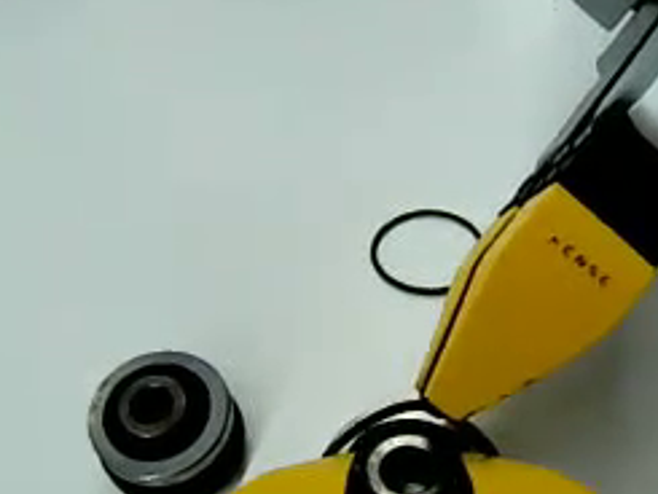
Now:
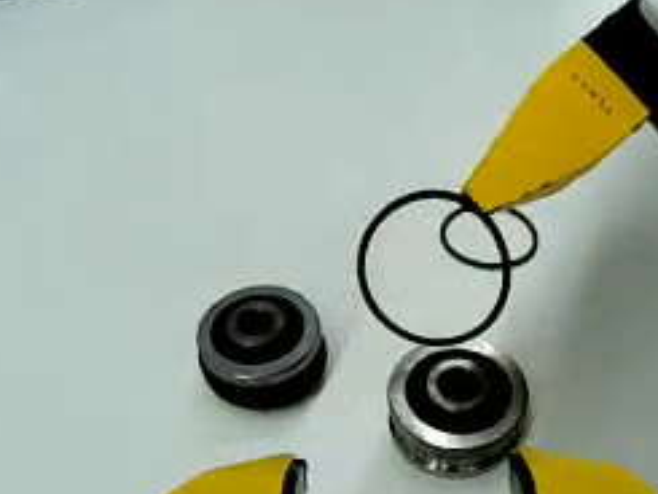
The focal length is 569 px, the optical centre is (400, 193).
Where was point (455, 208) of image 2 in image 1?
[387, 222]
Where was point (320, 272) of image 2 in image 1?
[235, 321]
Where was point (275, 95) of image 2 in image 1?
[180, 102]
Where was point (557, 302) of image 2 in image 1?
hidden
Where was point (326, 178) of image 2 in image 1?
[237, 198]
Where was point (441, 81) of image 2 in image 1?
[364, 69]
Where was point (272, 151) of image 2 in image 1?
[177, 171]
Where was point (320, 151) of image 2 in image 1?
[230, 166]
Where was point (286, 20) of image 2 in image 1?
[194, 14]
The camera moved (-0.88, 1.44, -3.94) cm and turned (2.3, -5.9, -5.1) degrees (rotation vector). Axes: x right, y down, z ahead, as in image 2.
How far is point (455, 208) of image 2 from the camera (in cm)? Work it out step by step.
Match in image 1: (387, 222)
Lens distortion: small
Without the rotation = (387, 222) rotated by (-2.3, 5.9, 5.1) degrees = (442, 246)
Disparity in y = 246 - 208 = 38 px
Pixels from centre = 246 - 193 = 53 px
Depth = (focal length * move down - pixels from centre * move ahead) / disparity = (569 * 1.44 - 53 * (-3.94)) / 38 = (819.36 - (-208.82)) / 38 = 1028.18 / 38 = 27.1 cm
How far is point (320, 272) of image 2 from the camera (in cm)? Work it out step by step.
Match in image 1: (235, 321)
Lens distortion: too large to triangulate
Depth by eye ≈ 23.0 cm
